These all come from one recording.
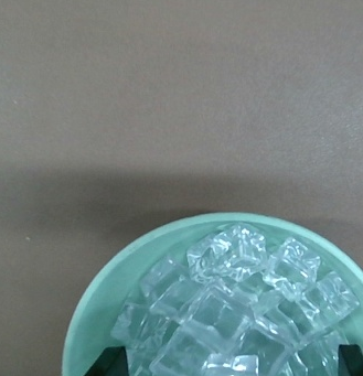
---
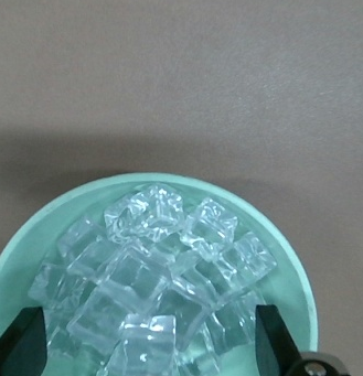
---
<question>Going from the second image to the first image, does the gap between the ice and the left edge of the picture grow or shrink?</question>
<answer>Grow</answer>
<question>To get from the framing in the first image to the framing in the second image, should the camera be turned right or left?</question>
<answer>Right</answer>
